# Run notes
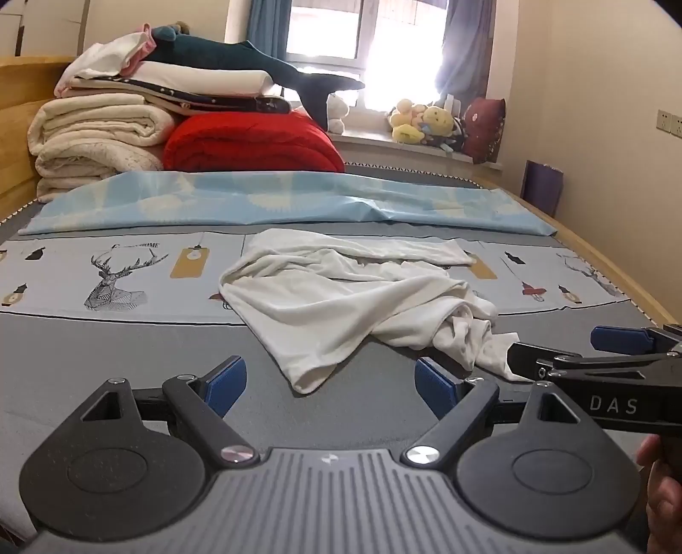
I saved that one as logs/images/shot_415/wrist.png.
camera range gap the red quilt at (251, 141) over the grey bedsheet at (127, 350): 0.47 m
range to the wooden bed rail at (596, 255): 0.76 m
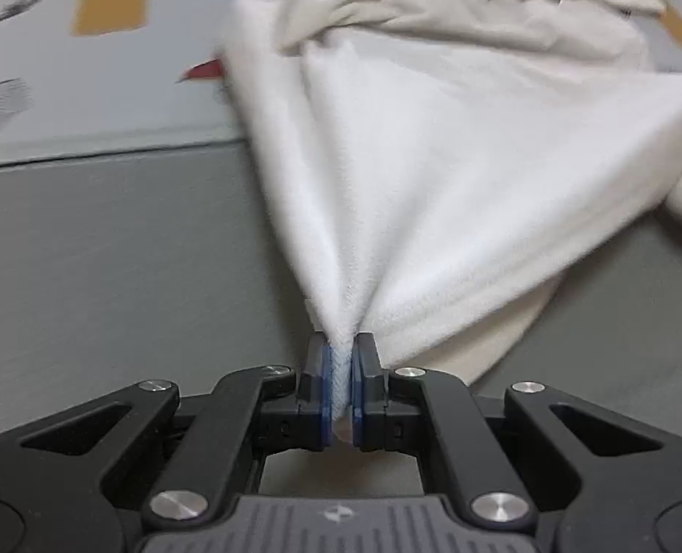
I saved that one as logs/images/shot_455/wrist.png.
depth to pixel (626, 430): 0.08 m
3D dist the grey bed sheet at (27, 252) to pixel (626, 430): 0.29 m
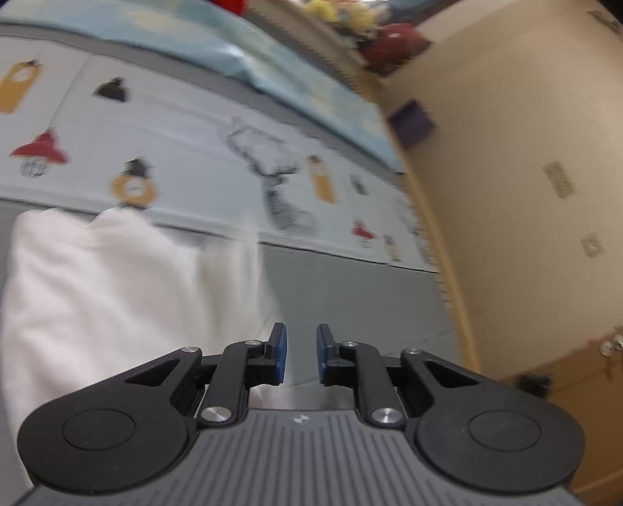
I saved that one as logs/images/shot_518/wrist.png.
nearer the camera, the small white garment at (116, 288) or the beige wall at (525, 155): the small white garment
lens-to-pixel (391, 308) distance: 0.58 m
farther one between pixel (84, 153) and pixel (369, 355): pixel (84, 153)
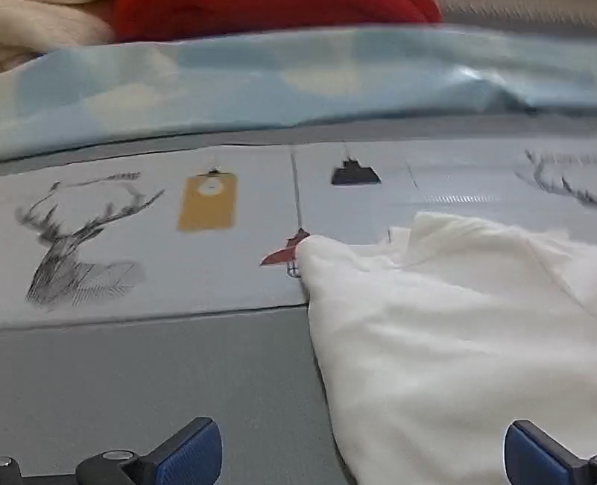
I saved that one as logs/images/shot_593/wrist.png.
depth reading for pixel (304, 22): 0.88 m
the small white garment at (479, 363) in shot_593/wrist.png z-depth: 0.33 m
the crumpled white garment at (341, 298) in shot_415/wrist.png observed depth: 0.42 m
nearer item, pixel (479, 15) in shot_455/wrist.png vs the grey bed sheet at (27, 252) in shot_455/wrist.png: the grey bed sheet at (27, 252) in shot_455/wrist.png
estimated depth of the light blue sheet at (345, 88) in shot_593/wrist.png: 0.80 m
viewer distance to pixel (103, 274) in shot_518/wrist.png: 0.22 m
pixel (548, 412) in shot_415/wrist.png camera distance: 0.08 m
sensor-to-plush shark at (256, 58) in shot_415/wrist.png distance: 0.87 m
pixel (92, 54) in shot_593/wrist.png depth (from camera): 0.84 m
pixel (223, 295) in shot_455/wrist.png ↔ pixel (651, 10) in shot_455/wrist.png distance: 0.58 m
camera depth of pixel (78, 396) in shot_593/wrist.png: 0.38 m
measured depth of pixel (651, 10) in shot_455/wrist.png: 0.52 m
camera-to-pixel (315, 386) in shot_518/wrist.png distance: 0.35 m
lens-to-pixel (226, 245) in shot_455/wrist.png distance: 0.29 m
